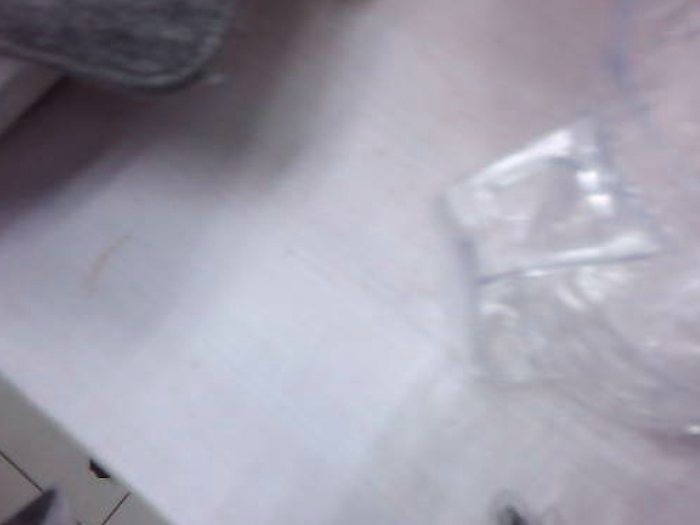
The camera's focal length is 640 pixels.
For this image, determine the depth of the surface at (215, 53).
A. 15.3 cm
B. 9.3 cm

A

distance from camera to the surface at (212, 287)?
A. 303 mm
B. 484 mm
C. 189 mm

C

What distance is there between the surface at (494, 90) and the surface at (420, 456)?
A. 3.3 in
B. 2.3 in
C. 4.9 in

C

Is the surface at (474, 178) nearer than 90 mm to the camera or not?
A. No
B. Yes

A

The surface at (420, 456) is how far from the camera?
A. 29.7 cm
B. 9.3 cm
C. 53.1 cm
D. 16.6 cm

D

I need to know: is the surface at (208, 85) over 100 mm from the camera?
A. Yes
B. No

A

